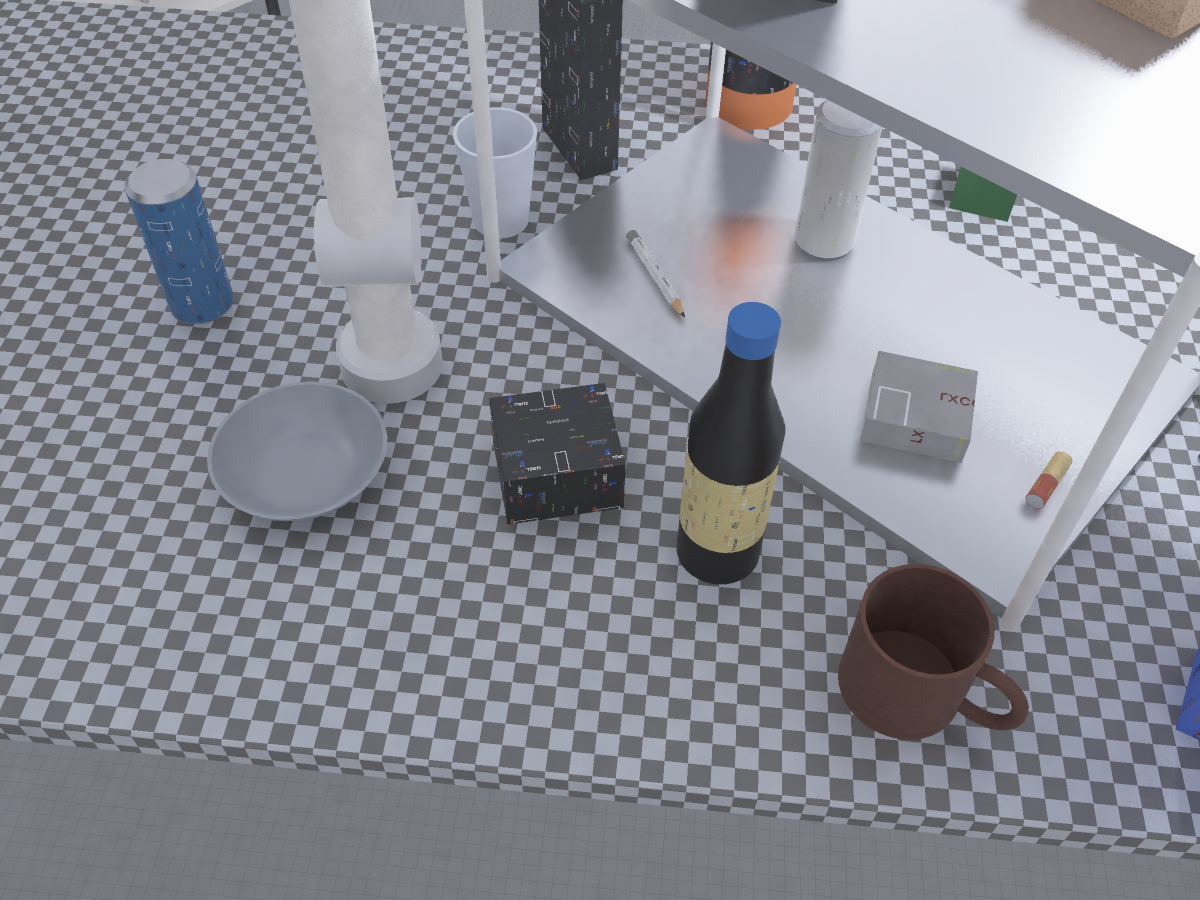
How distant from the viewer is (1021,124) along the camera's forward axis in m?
0.622

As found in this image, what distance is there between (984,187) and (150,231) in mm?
711

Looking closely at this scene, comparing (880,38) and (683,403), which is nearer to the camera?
(880,38)

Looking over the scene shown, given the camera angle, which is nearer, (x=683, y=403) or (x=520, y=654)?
(x=520, y=654)

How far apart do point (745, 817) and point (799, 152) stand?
2.896ft

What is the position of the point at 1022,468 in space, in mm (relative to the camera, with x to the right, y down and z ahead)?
(315, 14, 883)

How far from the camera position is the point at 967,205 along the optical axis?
3.555 feet

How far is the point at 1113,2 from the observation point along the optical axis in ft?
2.264

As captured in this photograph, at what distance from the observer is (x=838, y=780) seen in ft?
2.437

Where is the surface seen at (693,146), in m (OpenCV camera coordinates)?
(0.089, -0.288, 1.123)

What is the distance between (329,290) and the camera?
1014 millimetres

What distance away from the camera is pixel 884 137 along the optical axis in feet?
3.801

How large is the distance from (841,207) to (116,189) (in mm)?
659

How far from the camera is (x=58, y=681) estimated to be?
2.556 feet

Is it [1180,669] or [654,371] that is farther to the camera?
[654,371]

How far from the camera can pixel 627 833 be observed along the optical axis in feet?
5.090

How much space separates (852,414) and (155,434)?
21.17 inches

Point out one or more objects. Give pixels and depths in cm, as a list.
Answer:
- can (180, 240): 91.4 cm
- mug (924, 640): 80.2 cm
